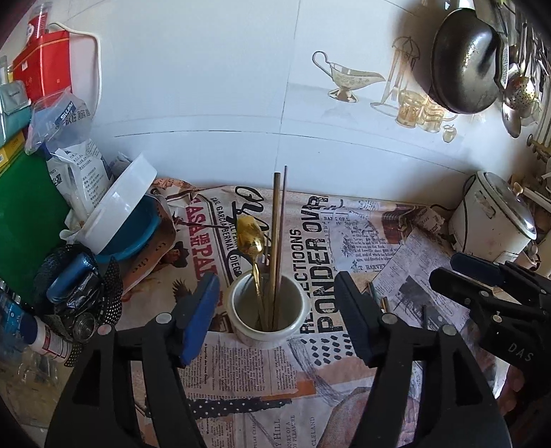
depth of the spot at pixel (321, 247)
roughly 415 mm
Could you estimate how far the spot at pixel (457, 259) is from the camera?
roughly 129 mm
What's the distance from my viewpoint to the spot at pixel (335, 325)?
roughly 308 mm
